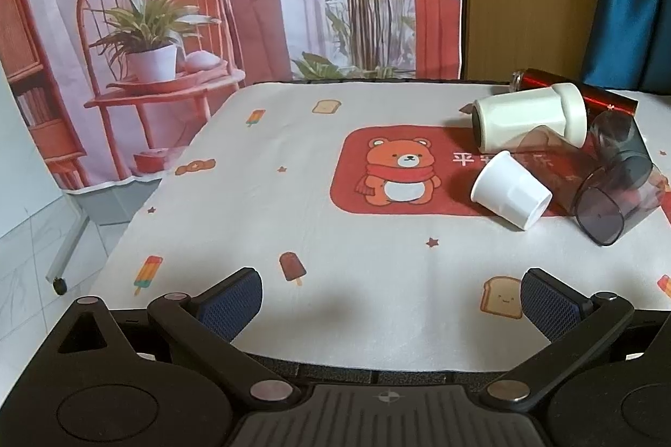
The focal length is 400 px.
the small white cup at (x=507, y=189) depth from viewpoint: 38.2 centimeters.
object width the small white cup at (x=507, y=189): 5.3 centimeters.
